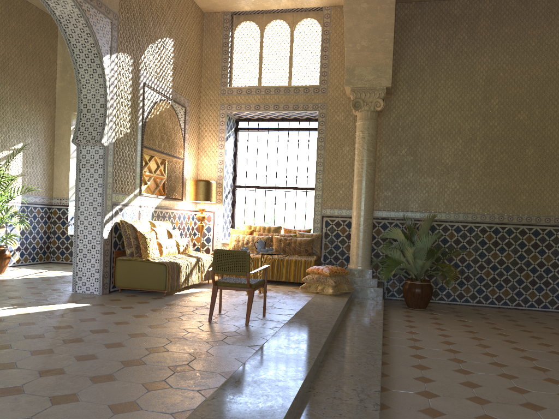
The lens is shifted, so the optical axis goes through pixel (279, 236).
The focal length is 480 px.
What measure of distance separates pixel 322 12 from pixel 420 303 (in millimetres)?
8842

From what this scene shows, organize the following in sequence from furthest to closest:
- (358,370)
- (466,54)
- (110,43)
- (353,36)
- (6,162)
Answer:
(6,162), (466,54), (353,36), (110,43), (358,370)

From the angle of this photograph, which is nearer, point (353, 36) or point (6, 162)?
point (353, 36)

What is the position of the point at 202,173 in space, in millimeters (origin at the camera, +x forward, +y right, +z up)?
(14869, -2359, 1947)

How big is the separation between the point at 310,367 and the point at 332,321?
9.42 feet

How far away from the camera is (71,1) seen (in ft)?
29.1

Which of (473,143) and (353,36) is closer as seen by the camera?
(353,36)

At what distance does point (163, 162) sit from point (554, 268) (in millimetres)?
10823

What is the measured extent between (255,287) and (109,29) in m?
6.25

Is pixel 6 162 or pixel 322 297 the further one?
pixel 6 162

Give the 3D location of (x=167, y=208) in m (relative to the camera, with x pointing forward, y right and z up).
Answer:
(12.96, -3.01, 0.75)

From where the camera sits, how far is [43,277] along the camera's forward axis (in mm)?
12366

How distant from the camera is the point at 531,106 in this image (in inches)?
505

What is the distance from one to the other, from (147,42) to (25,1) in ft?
19.2

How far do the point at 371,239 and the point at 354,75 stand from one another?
14.4 ft

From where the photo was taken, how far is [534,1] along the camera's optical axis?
41.9 feet

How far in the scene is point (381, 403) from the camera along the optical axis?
5.65 m

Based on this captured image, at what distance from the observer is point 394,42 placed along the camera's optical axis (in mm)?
13560

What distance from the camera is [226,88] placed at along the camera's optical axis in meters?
14.6

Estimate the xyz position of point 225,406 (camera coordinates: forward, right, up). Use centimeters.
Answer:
(439, -49, -155)

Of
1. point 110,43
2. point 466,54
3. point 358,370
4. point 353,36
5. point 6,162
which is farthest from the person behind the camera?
point 6,162

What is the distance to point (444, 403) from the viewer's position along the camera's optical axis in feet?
18.8

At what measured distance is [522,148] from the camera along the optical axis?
12.9 m
